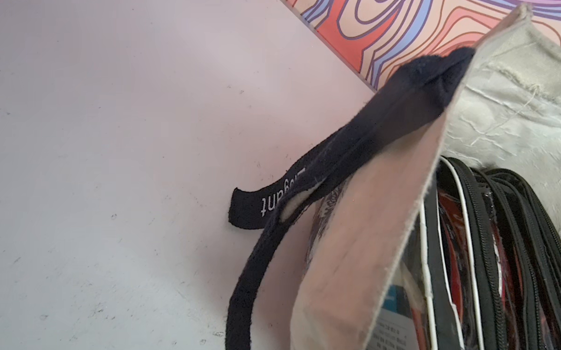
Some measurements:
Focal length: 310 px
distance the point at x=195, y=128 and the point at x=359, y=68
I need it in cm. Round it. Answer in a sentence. Going straight from the point at x=195, y=128 to the point at x=359, y=68 covers 32 cm.
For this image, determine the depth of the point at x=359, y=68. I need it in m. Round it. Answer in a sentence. The point at x=359, y=68 sits 0.52 m from the camera.
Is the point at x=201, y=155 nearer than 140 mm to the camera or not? No
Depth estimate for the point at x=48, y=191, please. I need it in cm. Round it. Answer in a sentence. Along the camera's viewing axis, the point at x=48, y=191 is 25 cm out.
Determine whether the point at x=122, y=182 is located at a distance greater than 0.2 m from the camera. Yes
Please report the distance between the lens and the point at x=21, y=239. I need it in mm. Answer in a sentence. The range from the camera to the point at x=21, y=239 is 231 mm.
